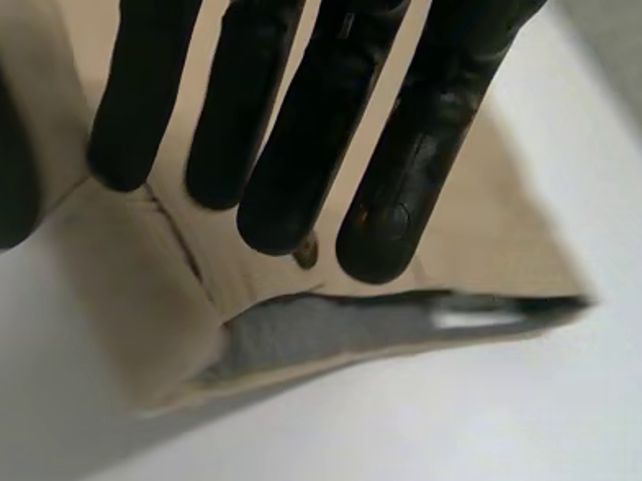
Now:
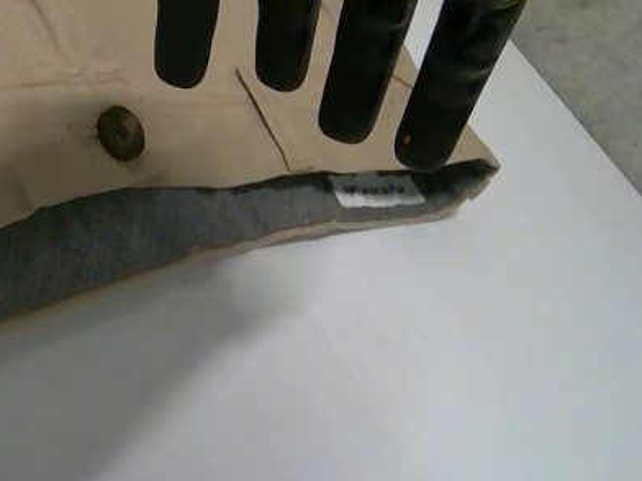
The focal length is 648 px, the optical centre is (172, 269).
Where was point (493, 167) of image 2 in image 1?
[597, 301]
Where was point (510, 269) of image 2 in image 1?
[595, 391]
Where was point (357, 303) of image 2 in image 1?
[442, 417]
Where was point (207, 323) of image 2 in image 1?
[314, 427]
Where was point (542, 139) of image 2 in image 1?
out of view
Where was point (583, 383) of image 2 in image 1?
out of view
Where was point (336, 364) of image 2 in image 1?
[416, 471]
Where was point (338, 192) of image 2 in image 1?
[440, 312]
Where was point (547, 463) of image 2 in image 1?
out of view
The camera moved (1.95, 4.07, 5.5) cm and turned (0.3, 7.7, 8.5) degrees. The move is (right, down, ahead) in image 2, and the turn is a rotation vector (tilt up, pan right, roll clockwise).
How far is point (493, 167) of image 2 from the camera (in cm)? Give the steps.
Same point in image 1: (597, 301)
Lens distortion: small
Corrected for the turn = (597, 301) rotated by (-0.3, -7.7, -8.5) degrees = (482, 250)
Disparity in y = 250 - 167 = 83 px
Pixels from centre = 250 - 269 = -19 px
Depth = (focal length * move down - pixels from centre * move ahead) / disparity = (648 * 4.07 - (-19) * 5.5) / 83 = (2637.36 - (-104.5)) / 83 = 2741.86 / 83 = 33.0 cm
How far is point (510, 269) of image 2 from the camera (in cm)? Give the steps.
Same point in image 1: (595, 391)
Lens distortion: small
Corrected for the turn = (595, 391) rotated by (-0.3, -7.7, -8.5) degrees = (493, 332)
Disparity in y = 332 - 269 = 63 px
Pixels from centre = 332 - 269 = 63 px
Depth = (focal length * move down - pixels from centre * move ahead) / disparity = (648 * 4.07 - 63 * 5.5) / 63 = (2637.36 - 346.5) / 63 = 2290.86 / 63 = 36.4 cm
